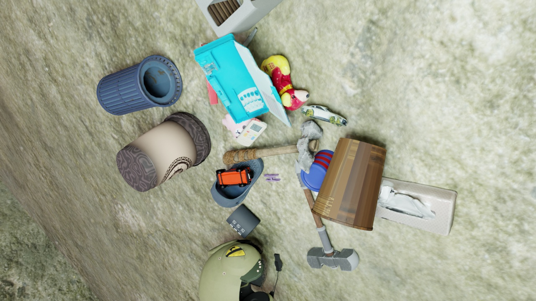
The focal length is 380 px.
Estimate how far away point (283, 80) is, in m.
0.837
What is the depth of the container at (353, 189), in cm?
80.8
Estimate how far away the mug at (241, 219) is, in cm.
117.6
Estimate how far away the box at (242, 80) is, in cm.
85.0
